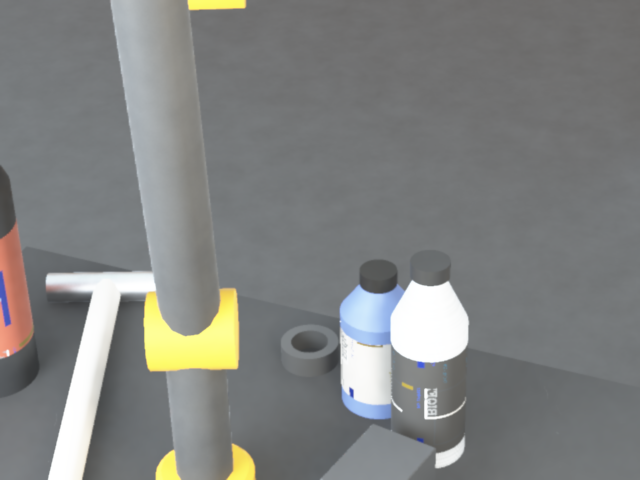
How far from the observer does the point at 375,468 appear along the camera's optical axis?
1.11 meters

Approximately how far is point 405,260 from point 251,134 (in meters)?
0.56

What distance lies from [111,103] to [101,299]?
1887mm

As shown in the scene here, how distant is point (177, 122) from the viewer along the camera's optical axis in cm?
89.9

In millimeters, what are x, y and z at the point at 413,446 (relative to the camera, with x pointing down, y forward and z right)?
(154, 1130, 70)

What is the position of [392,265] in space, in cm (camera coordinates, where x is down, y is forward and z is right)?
(2.0, 119.9, 5.8)

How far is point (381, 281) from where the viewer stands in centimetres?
118.2

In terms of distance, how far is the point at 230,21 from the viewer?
3520 mm

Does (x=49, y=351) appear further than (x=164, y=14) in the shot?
Yes

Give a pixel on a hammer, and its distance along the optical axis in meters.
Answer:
(89, 354), 1.278 meters

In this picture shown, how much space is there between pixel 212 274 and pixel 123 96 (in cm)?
225.1

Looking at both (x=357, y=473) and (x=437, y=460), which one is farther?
(x=437, y=460)

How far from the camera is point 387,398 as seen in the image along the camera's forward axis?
4.020 feet

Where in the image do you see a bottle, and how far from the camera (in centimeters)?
(430,359), 112.6 centimeters

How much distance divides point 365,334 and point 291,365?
0.380 feet

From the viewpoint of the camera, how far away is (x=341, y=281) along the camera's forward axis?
8.539 ft

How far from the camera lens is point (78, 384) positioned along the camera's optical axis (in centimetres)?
124.5

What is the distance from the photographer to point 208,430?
3.585ft

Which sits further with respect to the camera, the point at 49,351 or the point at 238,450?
the point at 49,351
